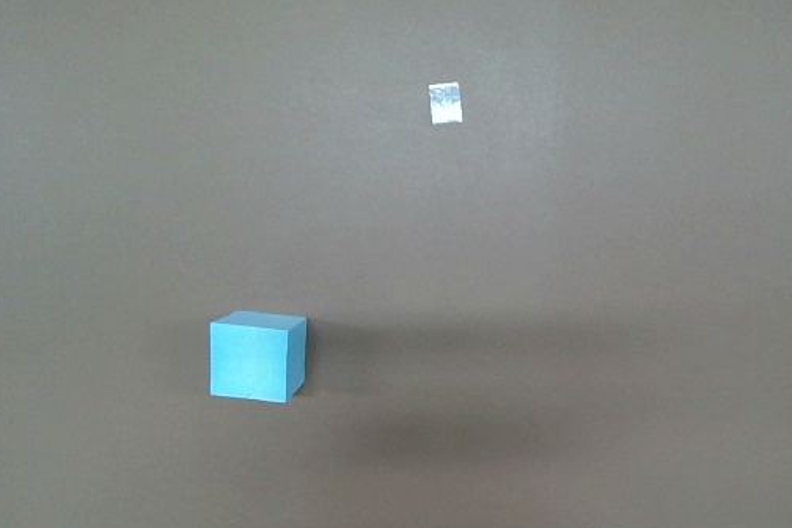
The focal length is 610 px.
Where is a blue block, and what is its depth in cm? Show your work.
Position in the image: (258, 348)
Endpoints: (211, 354), (304, 358)
Size in pixels = sqrt((304 - 211)^2 + (358 - 354)^2) = 93 px
True size: about 7.2 cm
Distance = focal length * true size / size in pixels = 610 * 7.2 / 93 = 47.2 cm
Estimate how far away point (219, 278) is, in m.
0.514
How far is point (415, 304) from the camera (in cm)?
52.0
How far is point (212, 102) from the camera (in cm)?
47.7
